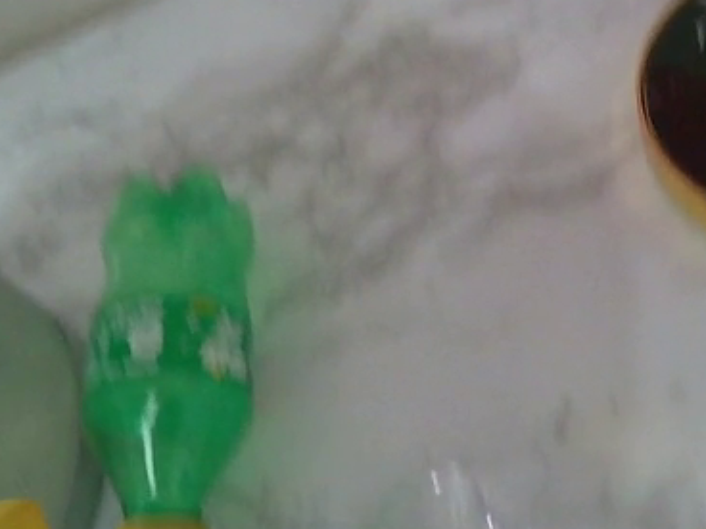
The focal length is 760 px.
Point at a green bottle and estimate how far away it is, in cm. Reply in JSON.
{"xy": [167, 382], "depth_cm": 25.7}
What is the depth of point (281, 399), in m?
0.302
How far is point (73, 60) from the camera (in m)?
0.477
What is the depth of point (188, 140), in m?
0.401
